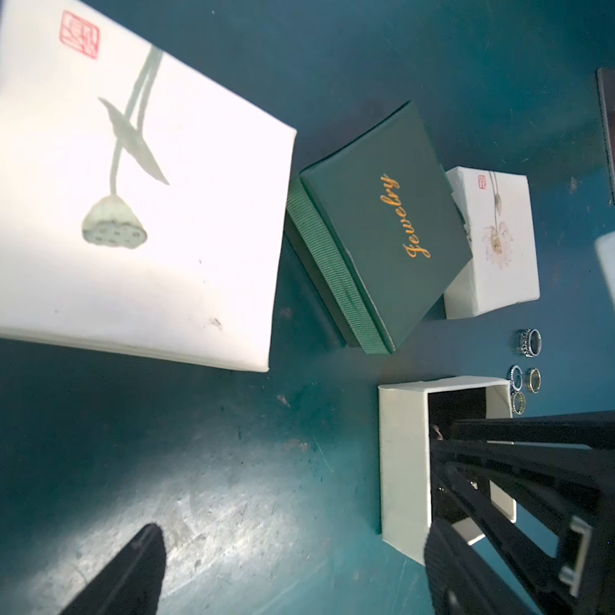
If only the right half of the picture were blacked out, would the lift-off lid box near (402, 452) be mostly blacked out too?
yes
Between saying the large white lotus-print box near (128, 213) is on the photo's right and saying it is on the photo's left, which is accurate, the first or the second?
the second
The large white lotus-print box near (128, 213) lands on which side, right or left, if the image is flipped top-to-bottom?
left
